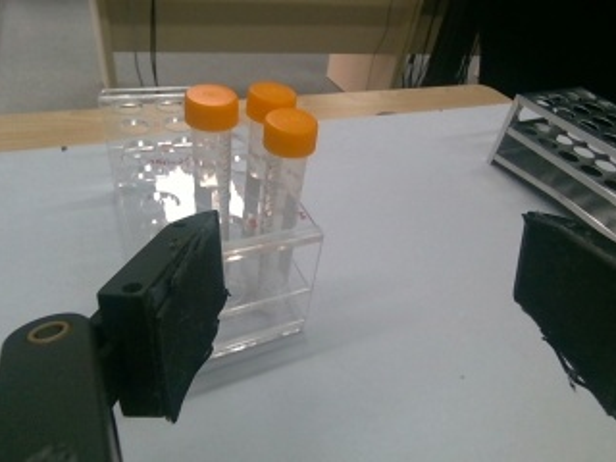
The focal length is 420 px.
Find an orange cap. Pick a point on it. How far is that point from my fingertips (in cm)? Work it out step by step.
Where the fingertips would meet: pixel (363, 238), depth ~ 11.2 cm
Orange cap: pixel (212, 102), depth ~ 16.0 cm
Ahead = object depth - fingertip depth = 16.0 - 11.2 = 4.8 cm
Right of the fingertips ~ -5.3 cm
Down from the fingertips ~ -5.1 cm
Total distance = sqrt(ahead**2 + right**2 + down**2) = sqrt(4.8**2 + (-5.3)**2 + (-5.1)**2) = 8.8 cm
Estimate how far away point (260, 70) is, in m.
2.267
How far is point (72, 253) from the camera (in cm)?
24.8
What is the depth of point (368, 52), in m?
1.693
